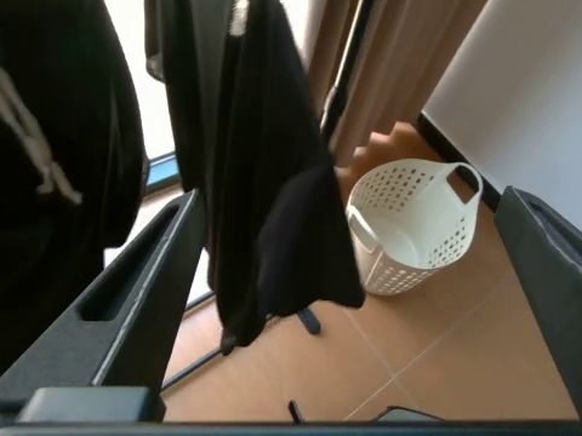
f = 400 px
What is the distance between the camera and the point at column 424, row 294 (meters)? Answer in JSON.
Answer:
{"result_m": 1.38}
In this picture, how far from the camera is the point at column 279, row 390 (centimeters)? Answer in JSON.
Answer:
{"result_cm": 116}
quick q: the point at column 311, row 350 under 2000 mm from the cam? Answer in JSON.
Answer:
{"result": true}
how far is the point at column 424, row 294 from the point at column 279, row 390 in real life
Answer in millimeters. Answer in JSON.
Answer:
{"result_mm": 605}
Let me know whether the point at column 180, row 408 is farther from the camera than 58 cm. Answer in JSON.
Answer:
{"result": true}
